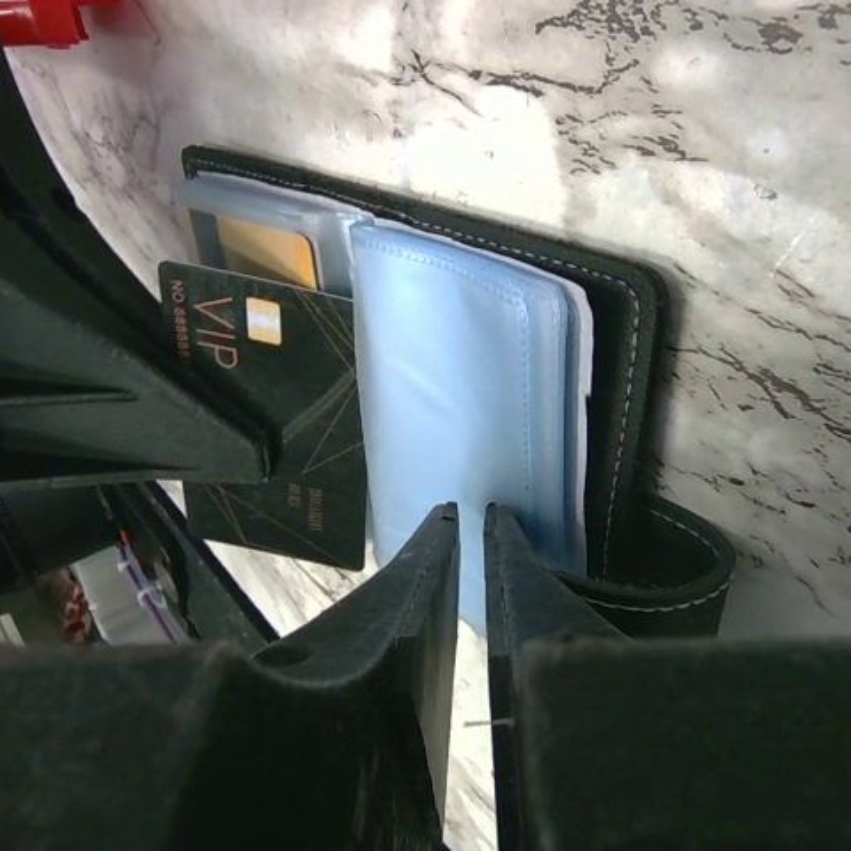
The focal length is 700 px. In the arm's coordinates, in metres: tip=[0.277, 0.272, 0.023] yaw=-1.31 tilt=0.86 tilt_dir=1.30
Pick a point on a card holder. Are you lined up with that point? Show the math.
Card holder: at (658, 562)
Going straight down, the gripper lands at: (480, 517)
Gap right in the picture ~ 0.041 m
Gap up in the picture ~ 0.008 m (as if seen from straight overhead; perspective puts the point's pixel below the landing spot)
Picture right, in the arm's axes = (cos(yaw), sin(yaw)) = (cos(-1.31), sin(-1.31)) = (0.258, -0.966)
Picture up, in the arm's axes = (-sin(yaw), cos(yaw)) = (0.966, 0.258)
Move = gap right * picture right + gap up * picture up = 0.041 * (0.258, -0.966) + 0.008 * (0.966, 0.258) = (0.018, -0.038) m
Goal = tip + move = (0.277, 0.272) + (0.018, -0.038) = (0.295, 0.234) m
Length of the move = sqrt(0.018**2 + (-0.038)**2) = 0.042 m
Lined up (within 0.02 m)? 0.042 >= 0.02, so no
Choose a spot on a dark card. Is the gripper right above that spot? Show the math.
Dark card: at (272, 341)
Going straight down, the gripper lands at: (480, 517)
Gap right in the picture ~ -0.062 m
Gap up in the picture ~ 0.028 m
Picture right, in the arm's axes = (cos(yaw), sin(yaw)) = (cos(-1.31), sin(-1.31)) = (0.258, -0.966)
Picture up, in the arm's axes = (-sin(yaw), cos(yaw)) = (0.966, 0.258)
Move = gap right * picture right + gap up * picture up = -0.062 * (0.258, -0.966) + 0.028 * (0.966, 0.258) = (0.011, 0.067) m
Goal = tip + move = (0.277, 0.272) + (0.011, 0.067) = (0.288, 0.339) m
Length of the move = sqrt(0.011**2 + 0.067**2) = 0.068 m
Lined up (within 0.02 m)? 0.068 >= 0.02, so no
